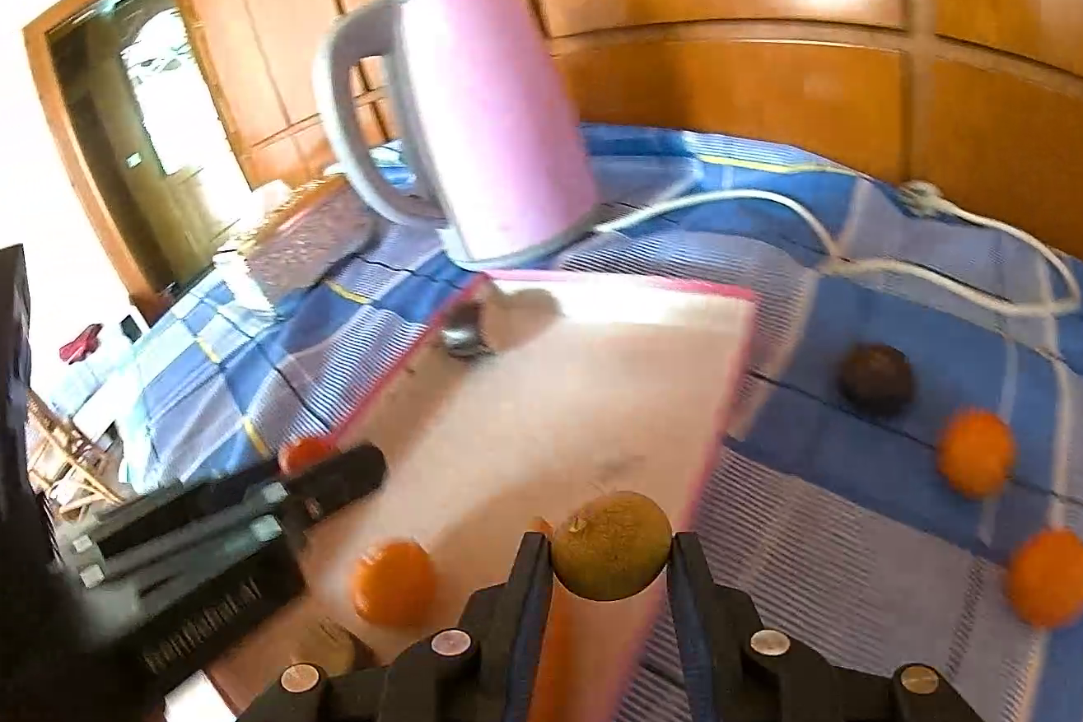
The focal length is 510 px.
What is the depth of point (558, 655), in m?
0.170
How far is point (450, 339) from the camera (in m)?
0.293
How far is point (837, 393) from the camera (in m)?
0.244
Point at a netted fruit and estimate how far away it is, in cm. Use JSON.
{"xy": [611, 553], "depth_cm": 10.6}
